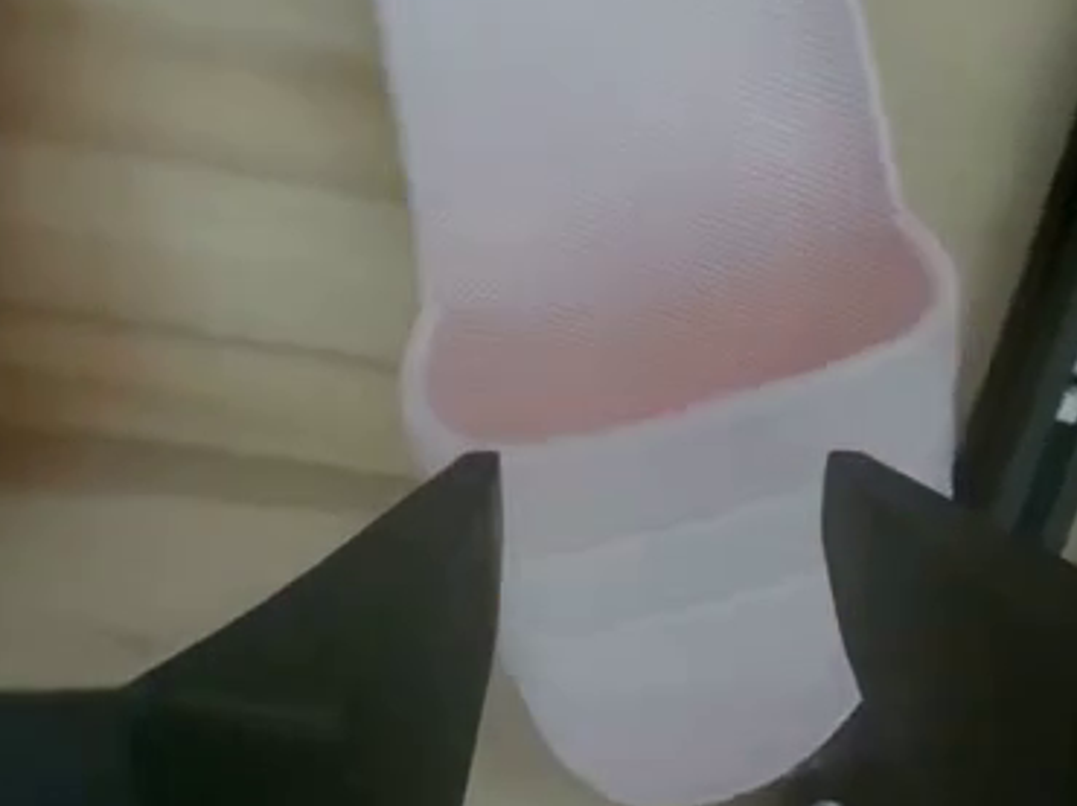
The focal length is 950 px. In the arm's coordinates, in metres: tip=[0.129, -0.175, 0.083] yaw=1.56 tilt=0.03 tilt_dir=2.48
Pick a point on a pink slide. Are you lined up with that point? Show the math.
Pink slide: pixel (638, 170)
Where the gripper would land: (632, 283)
Gap right in the image: about 0.002 m
Gap up in the image: about 0.021 m
Image right, in the arm's axes = (cos(yaw), sin(yaw)) = (cos(1.56), sin(1.56)) = (0.011, 1.000)
Image up, in the arm's axes = (-sin(yaw), cos(yaw)) = (-1.000, 0.011)
Move = gap right * image right + gap up * image up = 0.002 * (0.011, 1.000) + 0.021 * (-1.000, 0.011) = (-0.021, 0.002) m
New position = tip + move = (0.129, -0.175) + (-0.021, 0.002) = (0.108, -0.173) m
Length of the move = sqrt((-0.021)^2 + 0.002^2) = 0.021 m
Lined up (within 0.02 m)? 0.021 >= 0.02, so no
